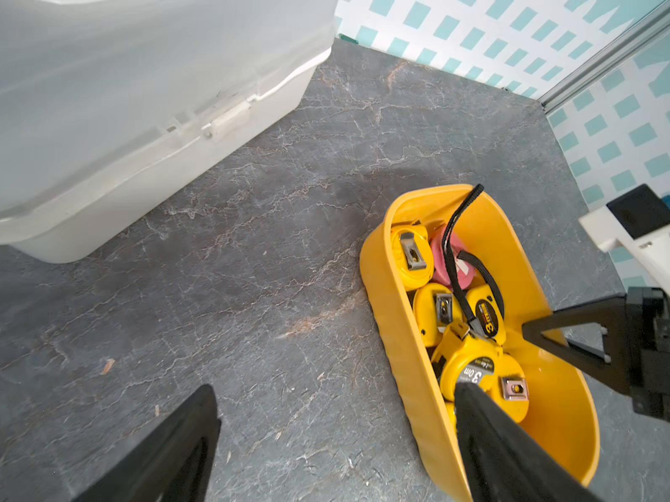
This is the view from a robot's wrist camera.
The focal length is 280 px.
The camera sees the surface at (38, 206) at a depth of 117 mm.
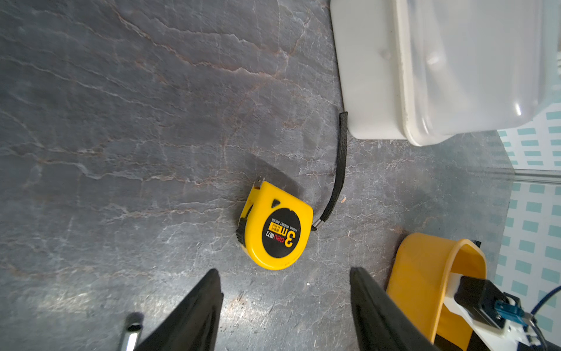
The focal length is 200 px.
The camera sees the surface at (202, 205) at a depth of 142 mm.
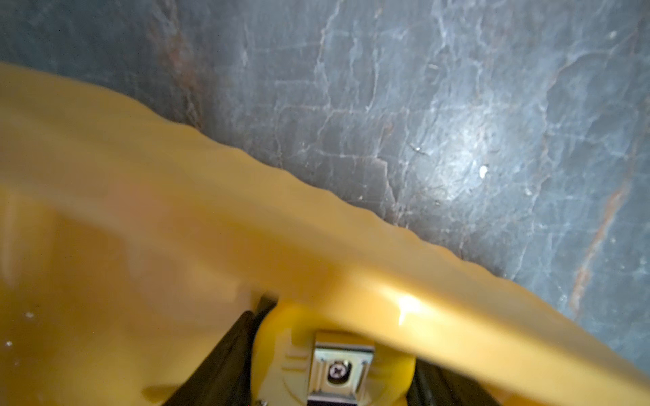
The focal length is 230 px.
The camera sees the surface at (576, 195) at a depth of 87 mm.
